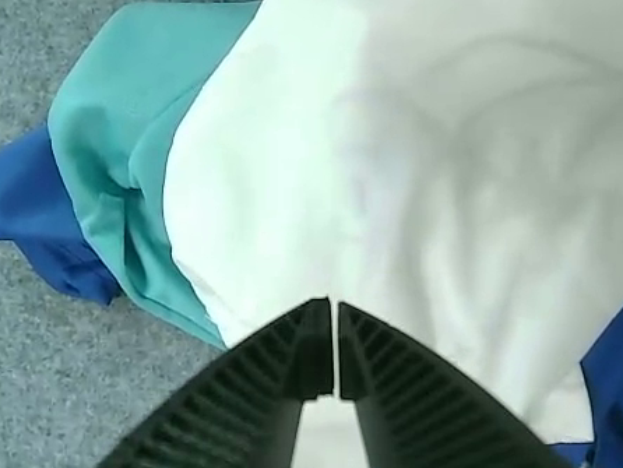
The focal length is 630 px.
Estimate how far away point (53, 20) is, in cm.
29.7
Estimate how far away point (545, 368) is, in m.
0.21
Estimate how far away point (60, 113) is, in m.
0.23
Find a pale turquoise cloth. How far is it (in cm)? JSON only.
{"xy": [120, 105], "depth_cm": 22.4}
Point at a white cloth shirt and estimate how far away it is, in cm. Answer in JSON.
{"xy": [477, 111], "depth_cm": 19.7}
